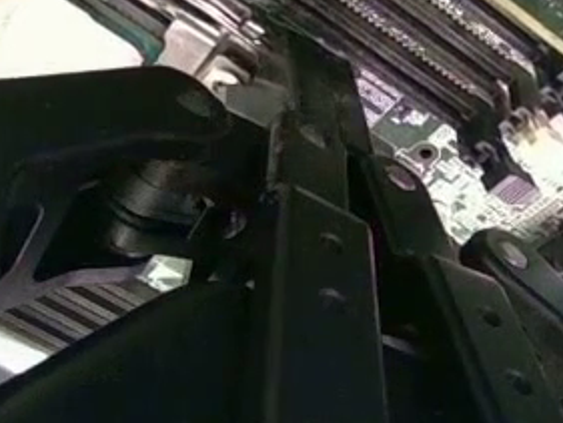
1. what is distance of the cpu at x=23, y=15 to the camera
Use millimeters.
148mm
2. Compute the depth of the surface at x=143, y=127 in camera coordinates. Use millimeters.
103mm
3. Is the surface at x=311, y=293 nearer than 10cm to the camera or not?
Yes
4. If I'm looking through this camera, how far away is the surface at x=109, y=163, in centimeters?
9.9cm
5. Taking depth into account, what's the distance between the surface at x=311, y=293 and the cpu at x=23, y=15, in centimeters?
9.5cm
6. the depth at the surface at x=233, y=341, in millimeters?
82mm
